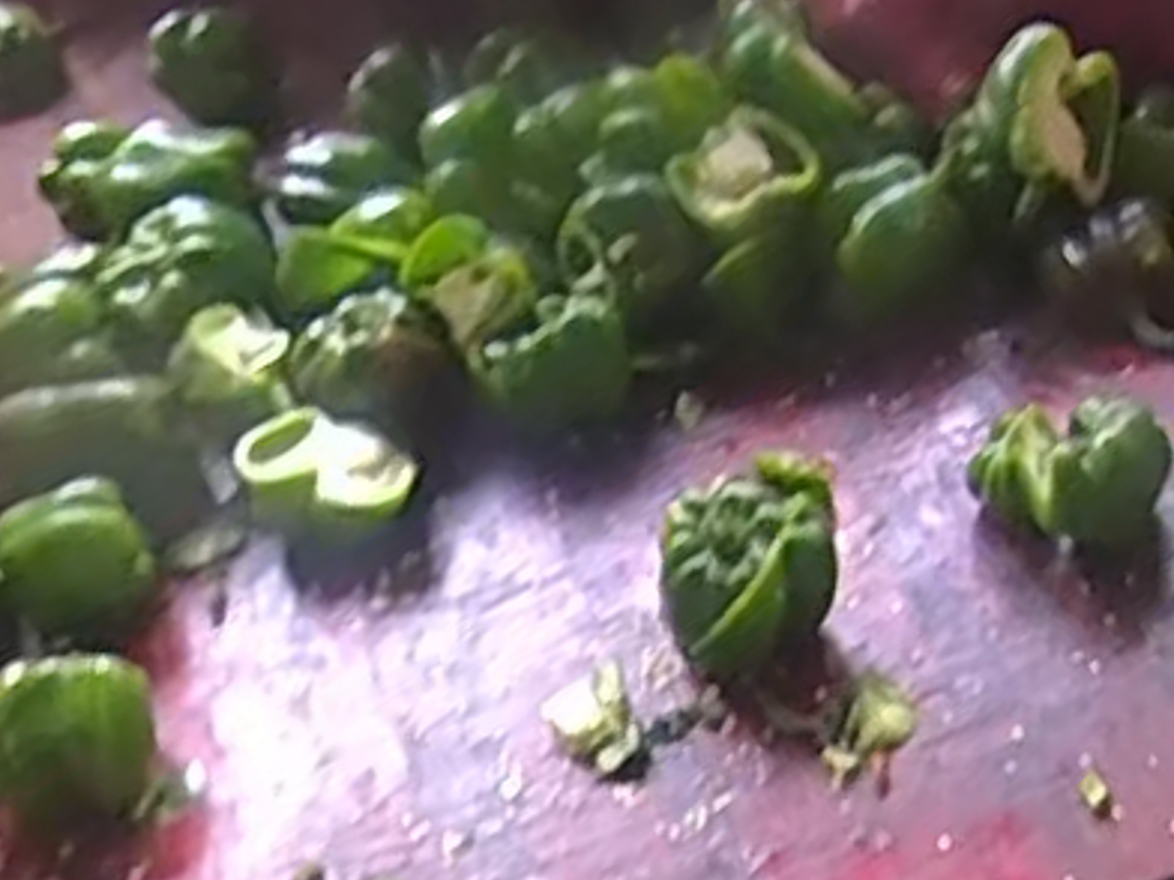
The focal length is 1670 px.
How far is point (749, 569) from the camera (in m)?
0.744
